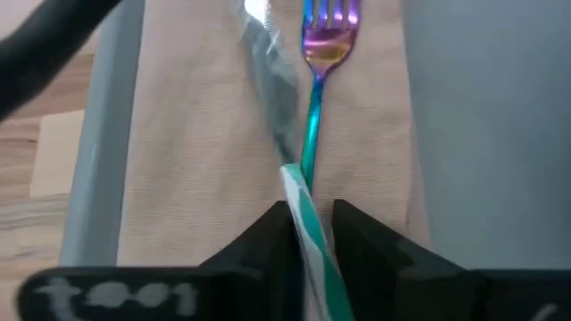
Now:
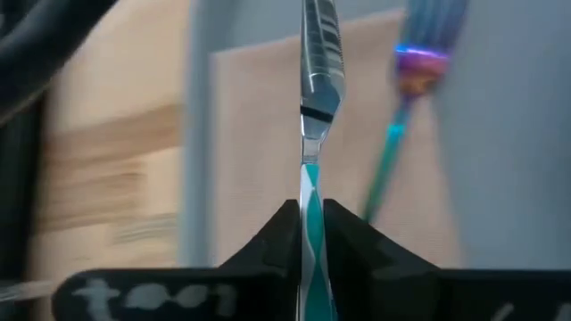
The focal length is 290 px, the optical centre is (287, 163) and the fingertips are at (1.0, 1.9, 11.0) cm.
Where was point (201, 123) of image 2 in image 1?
[117, 80]
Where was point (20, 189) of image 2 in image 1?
out of view
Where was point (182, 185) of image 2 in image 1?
[79, 158]
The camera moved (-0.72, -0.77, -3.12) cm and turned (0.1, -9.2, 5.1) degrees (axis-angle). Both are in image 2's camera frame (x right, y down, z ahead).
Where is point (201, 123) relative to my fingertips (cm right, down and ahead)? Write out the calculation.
Same point in image 1: (117, 80)
Lens distortion: small
With the camera's turn undone = (117, 80) rotated by (-0.1, 9.2, -5.1) degrees = (169, 99)
Shift in x = 169 - 201 = -32 px
Pixels from centre = 169 - 287 = -118 px
Depth = (focal length · move right - pixels from centre · move ahead) / shift = (290 · (-0.72) - (-118) · (-3.12)) / (-32) = (-208.8 - 368.16) / (-32) = -576.96 / (-32) = 18.0 cm
Right of the camera = (x - centre x) · depth / focal length = (201 - 287) · 18.0 / 290 = -5.3 cm
Down from the camera = (y - centre y) · depth / focal length = (123 - 163) · 18.0 / 290 = -2.5 cm
Offset = (right, down, depth) - fingertips = (-5.3, -2.5, 18.0) - (1.0, 1.9, 11.0) = (-6.3, -4.4, 7.0) cm
Is that point where the fingertips would close? no
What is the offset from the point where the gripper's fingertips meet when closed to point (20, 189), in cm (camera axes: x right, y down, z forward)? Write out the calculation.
Same point in image 1: out of view, so can't triangulate
Depth ≈ 22.0 cm
Right of the camera ≈ -20.6 cm
Down from the camera ≈ 2.0 cm
Offset = (right, down, depth) - fingertips = (-20.6, 2.0, 22.0) - (1.0, 1.9, 11.0) = (-21.6, 0.1, 11.0) cm
Is that point where the fingertips would close? no
